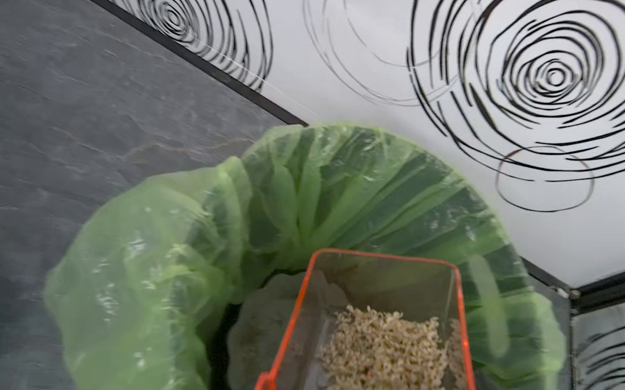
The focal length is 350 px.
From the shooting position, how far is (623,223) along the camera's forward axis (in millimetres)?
412

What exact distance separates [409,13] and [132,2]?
0.408 metres

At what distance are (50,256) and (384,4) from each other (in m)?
0.410

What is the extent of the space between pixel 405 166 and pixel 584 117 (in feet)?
0.927

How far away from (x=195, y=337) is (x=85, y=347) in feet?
0.323

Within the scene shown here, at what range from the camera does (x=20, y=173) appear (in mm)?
402

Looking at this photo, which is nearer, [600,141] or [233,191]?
[233,191]

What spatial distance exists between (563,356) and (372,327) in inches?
5.30

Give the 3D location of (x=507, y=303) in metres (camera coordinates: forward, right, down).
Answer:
(0.200, 0.121, 0.063)

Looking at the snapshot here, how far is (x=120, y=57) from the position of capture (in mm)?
499

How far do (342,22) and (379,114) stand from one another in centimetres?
12.4

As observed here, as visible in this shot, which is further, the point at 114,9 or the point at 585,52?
the point at 114,9

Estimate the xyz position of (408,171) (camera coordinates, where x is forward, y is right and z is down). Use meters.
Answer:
(0.226, 0.065, -0.015)

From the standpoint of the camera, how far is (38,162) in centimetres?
41.1

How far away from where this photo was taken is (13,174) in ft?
1.313

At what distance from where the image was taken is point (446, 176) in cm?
21.9

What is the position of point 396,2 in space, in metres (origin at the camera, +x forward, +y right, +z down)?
(0.373, 0.094, -0.196)

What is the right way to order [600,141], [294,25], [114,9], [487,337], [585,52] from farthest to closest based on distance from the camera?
[114,9], [294,25], [600,141], [585,52], [487,337]

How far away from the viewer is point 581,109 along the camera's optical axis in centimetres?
34.8

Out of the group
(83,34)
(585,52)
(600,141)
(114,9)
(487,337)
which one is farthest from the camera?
(114,9)

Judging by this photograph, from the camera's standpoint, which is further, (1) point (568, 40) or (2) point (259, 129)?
(2) point (259, 129)

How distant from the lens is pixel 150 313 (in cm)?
15.0

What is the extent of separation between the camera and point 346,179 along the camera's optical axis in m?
0.236
